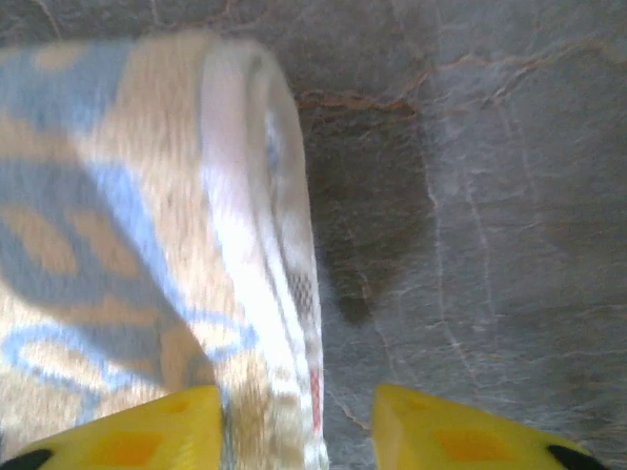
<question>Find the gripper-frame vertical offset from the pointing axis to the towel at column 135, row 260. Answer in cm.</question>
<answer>up 3.0 centimetres</answer>
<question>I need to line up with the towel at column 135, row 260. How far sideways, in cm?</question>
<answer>left 3.6 centimetres</answer>
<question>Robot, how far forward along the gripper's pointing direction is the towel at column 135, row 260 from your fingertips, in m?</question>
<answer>0.014 metres</answer>
